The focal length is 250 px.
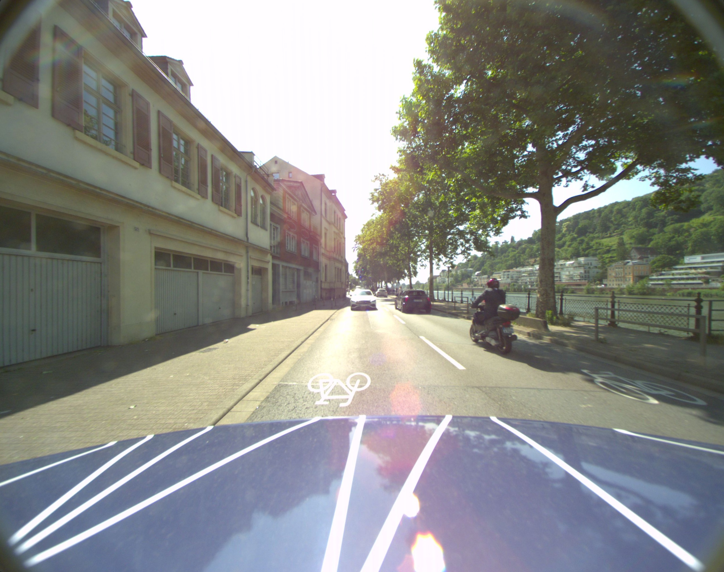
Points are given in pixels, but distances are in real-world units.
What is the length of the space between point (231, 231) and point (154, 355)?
23.1ft

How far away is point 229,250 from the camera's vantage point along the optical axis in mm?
11763

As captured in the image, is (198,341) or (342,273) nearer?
(198,341)

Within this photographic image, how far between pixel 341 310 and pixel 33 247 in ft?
48.7

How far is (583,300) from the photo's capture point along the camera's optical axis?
417 inches

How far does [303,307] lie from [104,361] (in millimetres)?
14619

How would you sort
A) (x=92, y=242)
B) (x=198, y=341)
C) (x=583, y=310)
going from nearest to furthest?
(x=92, y=242) < (x=198, y=341) < (x=583, y=310)

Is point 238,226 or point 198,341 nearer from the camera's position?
point 198,341

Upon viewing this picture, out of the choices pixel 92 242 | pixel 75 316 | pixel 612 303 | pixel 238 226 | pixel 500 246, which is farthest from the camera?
pixel 500 246

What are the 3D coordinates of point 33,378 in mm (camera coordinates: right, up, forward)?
(-6169, -1666, 4749)

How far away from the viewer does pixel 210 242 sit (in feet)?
34.0

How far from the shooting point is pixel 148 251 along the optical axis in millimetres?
7455

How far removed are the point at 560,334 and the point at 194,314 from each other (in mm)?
13105

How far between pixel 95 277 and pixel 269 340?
14.9 feet

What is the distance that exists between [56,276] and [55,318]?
0.93 meters

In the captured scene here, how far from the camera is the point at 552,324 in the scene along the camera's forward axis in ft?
31.1

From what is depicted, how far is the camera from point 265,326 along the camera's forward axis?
1108 cm

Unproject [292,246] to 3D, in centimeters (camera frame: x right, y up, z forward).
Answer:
(-630, 379, 2262)

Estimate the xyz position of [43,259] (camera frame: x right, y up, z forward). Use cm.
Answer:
(-674, 62, 536)

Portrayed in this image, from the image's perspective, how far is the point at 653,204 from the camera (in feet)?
33.0

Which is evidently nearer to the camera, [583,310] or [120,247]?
[120,247]

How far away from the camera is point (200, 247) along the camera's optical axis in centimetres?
963

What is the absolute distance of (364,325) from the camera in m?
11.2
